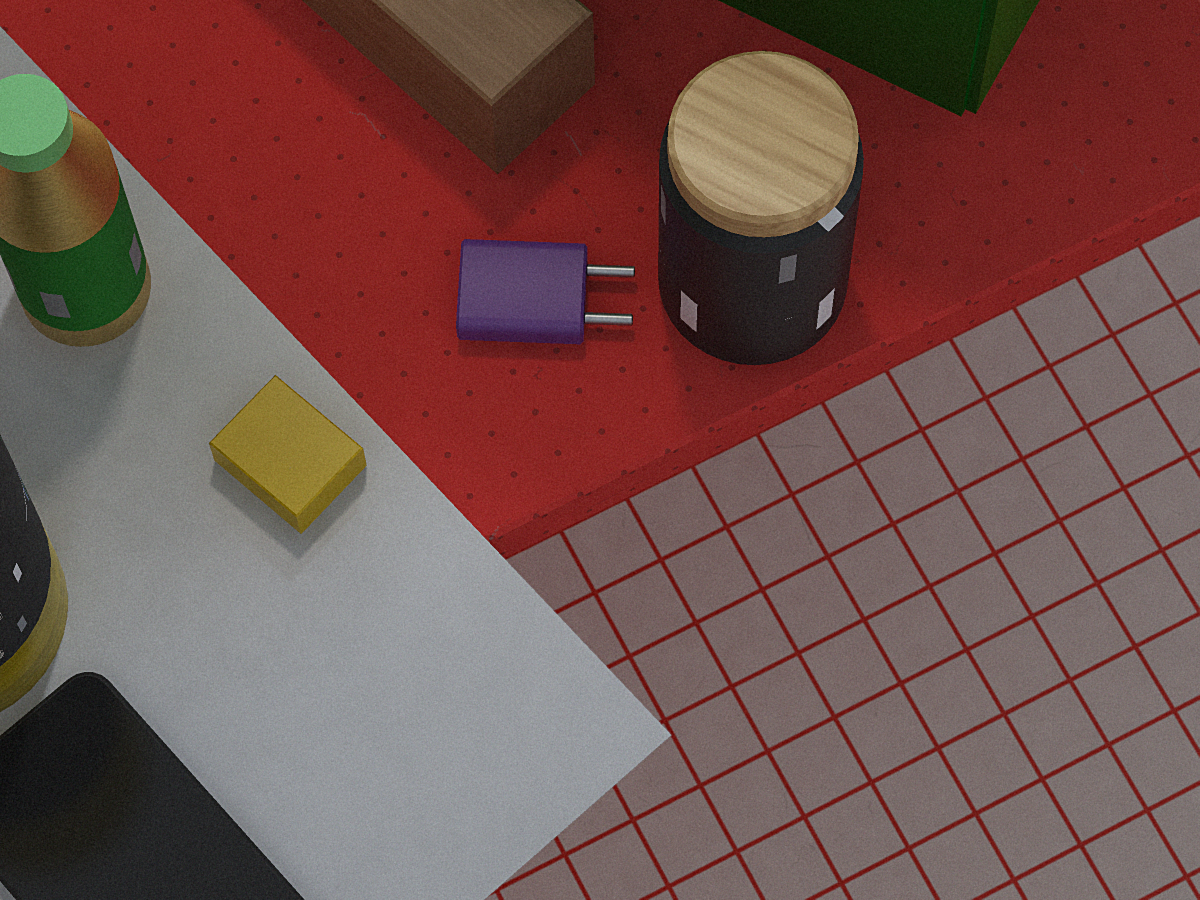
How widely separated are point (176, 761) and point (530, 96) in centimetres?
27.2

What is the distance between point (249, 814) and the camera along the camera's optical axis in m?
1.247

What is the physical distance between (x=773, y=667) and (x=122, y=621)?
2.507ft

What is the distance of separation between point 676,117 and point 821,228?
61 millimetres

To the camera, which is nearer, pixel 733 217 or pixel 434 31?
pixel 733 217

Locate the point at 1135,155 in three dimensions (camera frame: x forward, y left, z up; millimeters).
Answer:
(1333, -199, 110)

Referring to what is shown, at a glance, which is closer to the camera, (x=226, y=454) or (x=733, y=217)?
(x=733, y=217)

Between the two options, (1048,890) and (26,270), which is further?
(1048,890)

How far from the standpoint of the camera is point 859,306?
4.306ft

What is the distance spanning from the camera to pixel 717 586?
6.574 feet

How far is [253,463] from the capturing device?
1273 millimetres

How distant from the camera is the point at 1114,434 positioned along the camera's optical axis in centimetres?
203.3

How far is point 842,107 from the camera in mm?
1200

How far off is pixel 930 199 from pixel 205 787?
34.3 centimetres

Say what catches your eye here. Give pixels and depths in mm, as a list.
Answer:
- block (288, 454): 1274 mm
- charger (529, 292): 1299 mm

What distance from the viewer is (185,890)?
1230mm

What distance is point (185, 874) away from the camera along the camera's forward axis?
1.232 metres

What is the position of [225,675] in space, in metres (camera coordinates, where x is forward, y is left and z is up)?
(1.265, 0.132, -0.080)
